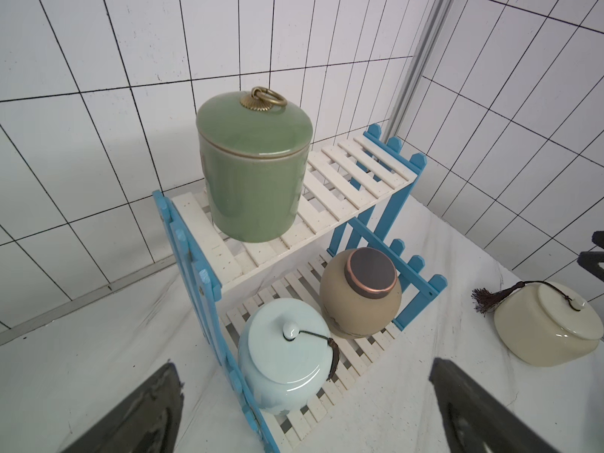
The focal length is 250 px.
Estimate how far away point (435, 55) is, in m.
0.592
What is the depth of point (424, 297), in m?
0.396
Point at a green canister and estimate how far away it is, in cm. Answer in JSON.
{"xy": [255, 129], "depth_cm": 15.8}
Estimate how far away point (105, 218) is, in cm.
39.0
